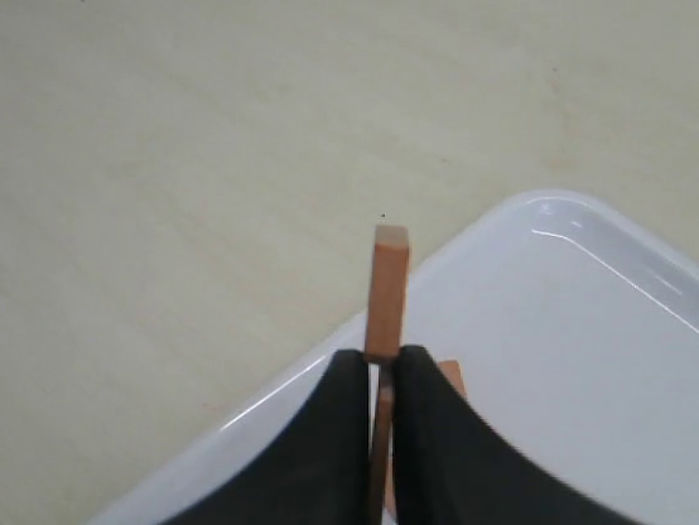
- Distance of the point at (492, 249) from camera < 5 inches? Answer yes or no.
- No
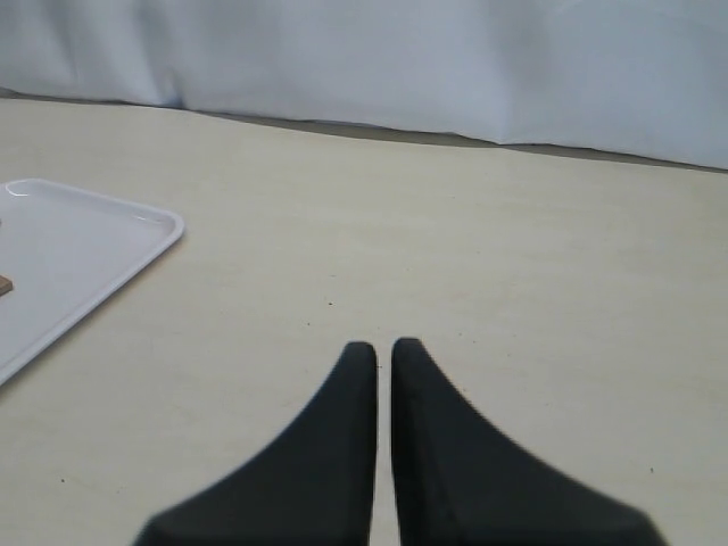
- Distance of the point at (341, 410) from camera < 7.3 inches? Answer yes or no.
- Yes
